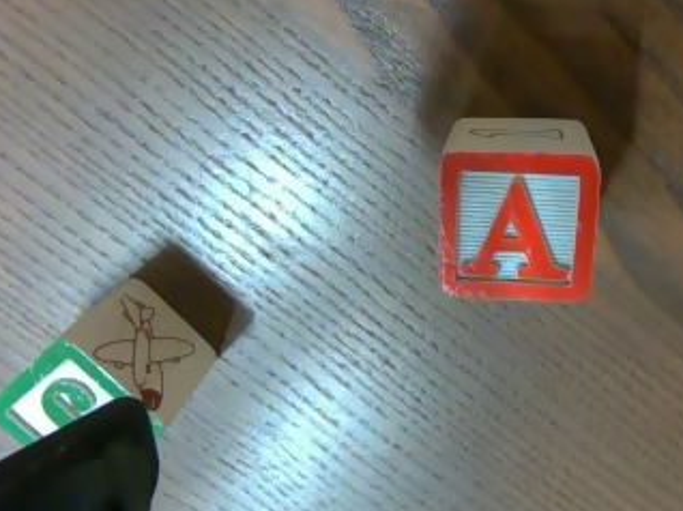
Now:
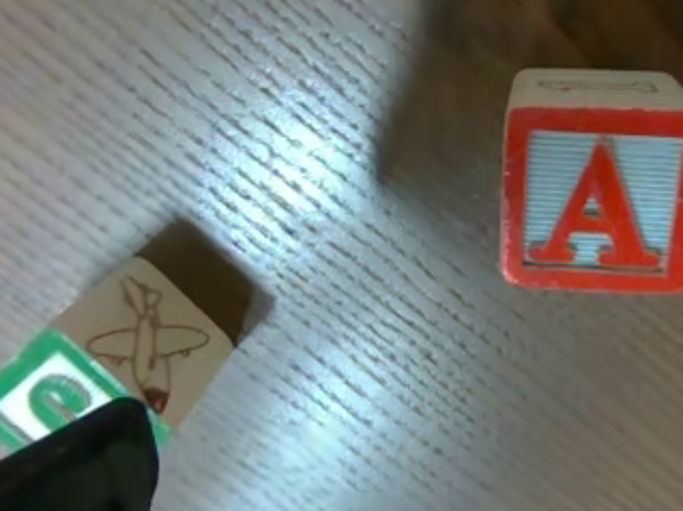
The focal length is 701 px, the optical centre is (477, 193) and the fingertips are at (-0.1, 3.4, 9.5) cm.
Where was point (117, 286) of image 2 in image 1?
[116, 303]
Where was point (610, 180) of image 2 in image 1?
[524, 210]
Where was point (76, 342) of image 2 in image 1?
[84, 350]
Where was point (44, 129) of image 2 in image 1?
[54, 169]
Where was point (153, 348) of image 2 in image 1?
[149, 356]
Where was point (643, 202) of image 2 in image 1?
[551, 227]
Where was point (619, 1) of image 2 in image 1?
[538, 62]
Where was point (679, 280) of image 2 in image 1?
[583, 290]
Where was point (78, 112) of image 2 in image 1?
[84, 154]
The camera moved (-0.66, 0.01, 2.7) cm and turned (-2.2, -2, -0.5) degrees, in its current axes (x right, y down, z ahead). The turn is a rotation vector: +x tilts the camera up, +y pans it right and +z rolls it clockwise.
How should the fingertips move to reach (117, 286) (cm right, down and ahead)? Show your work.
Same point in image 1: (116, 303)
Lens distortion: small
With the camera's turn undone = (116, 303) rotated by (2.2, 2, 0.5) degrees = (147, 271)
Parallax in x = 147 − 117 = 30 px
Pixels from centre = 147 − 477 = -330 px
Depth = (focal length × move right − pixels from centre × move ahead) / parallax = (701 × (-0.66) − (-330) × 2.7) / 30 = (-462.66 − (-891)) / 30 = 428.34 / 30 = 14.3 cm
Right of the camera = (x − centre x) × depth / focal length = (117 − 477) × 14.3 / 701 = -7.3 cm
Down from the camera = (y − centre y) × depth / focal length = (286 − 193) × 14.3 / 701 = 1.9 cm
From the fingertips = (right, down, depth) − fingertips = (-7.3, 1.9, 14.3) − (-0.1, 3.4, 9.5) = (-7.2, -1.5, 4.8) cm
Between the fingers? no
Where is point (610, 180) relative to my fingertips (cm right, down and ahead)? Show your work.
Same point in image 1: (524, 210)
Lens distortion: small
With the camera's turn undone = (524, 210) rotated by (2.2, 2, 0.5) degrees = (549, 184)
Parallax in x = 549 − 610 = -61 px
Pixels from centre = 549 − 477 = 72 px
Depth = (focal length × move right − pixels from centre × move ahead) / parallax = (701 × (-0.66) − 72 × 2.7) / (-61) = (-462.66 − 194.4) / (-61) = -657.06 / (-61) = 10.8 cm
Right of the camera = (x − centre x) × depth / focal length = (610 − 477) × 10.8 / 701 = 2.0 cm
Down from the camera = (y − centre y) × depth / focal length = (180 − 193) × 10.8 / 701 = -0.2 cm
From the fingertips = (right, down, depth) − fingertips = (2.0, -0.2, 10.8) − (-0.1, 3.4, 9.5) = (2.1, -3.6, 1.3) cm
Between the fingers? no
